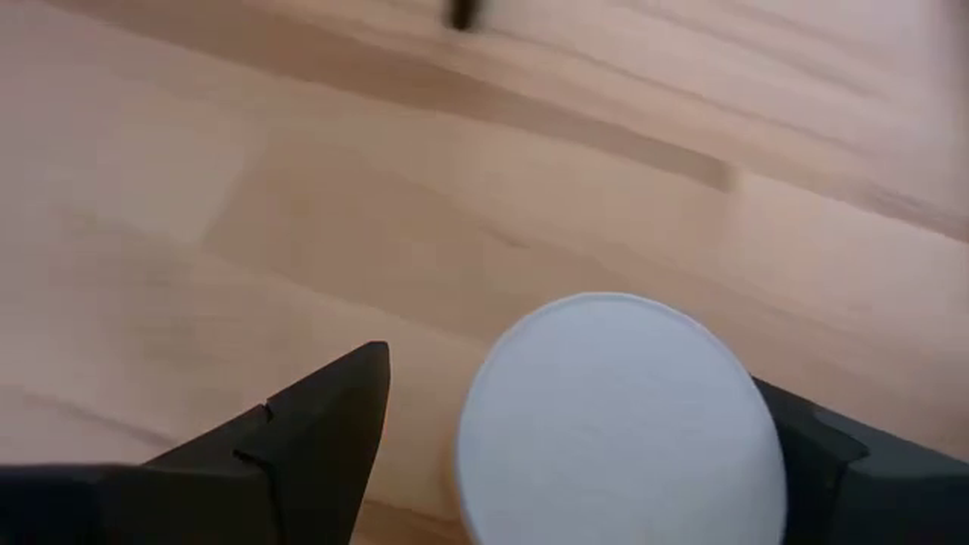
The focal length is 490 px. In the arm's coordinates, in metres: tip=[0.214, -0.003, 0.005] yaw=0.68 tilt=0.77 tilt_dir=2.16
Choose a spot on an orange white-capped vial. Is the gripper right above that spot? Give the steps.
Orange white-capped vial: at (621, 417)
Spot straight below the gripper: (528, 358)
Gap right in the image ~ 0.006 m
Gap up in the image ~ -0.018 m
Image right, in the arm's axes = (cos(yaw), sin(yaw)) = (cos(0.68), sin(0.68)) = (0.778, 0.629)
Image up, in the arm's axes = (-sin(yaw), cos(yaw)) = (-0.629, 0.778)
Move = gap right * image right + gap up * image up = 0.006 * (0.778, 0.629) + (-0.018) * (-0.629, 0.778) = (0.016, -0.010) m
Goal = tip + move = (0.214, -0.003) + (0.016, -0.010) = (0.230, -0.013) m
Length of the move = sqrt(0.016**2 + (-0.010)**2) = 0.019 m
Lined up (within 0.02 m)? 0.019 < 0.02, so yes
